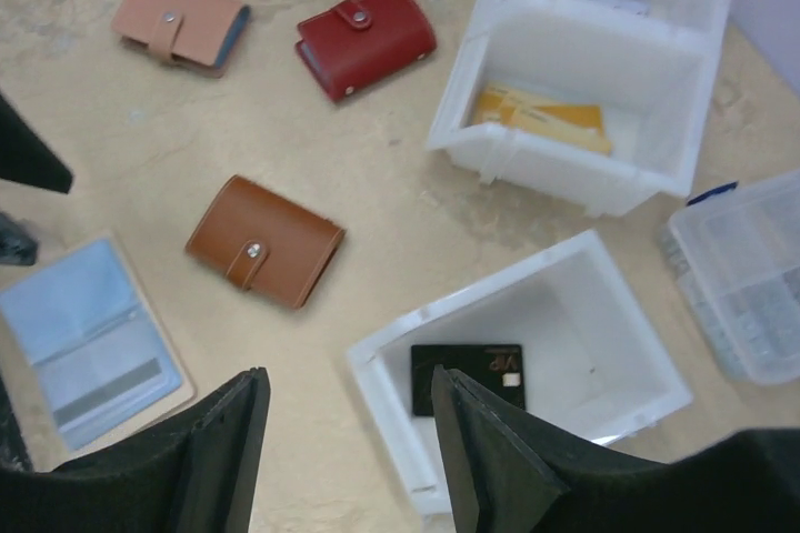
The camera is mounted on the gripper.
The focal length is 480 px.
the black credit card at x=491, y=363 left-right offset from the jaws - 0.103 m right
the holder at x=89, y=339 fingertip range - 0.308 m
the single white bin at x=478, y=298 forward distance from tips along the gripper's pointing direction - 0.113 m
